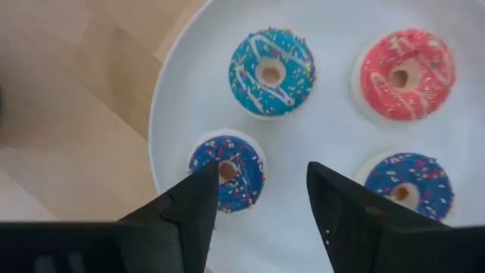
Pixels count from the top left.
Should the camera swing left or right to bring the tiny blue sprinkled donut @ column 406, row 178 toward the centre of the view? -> right
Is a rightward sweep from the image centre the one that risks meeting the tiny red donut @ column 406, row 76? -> yes
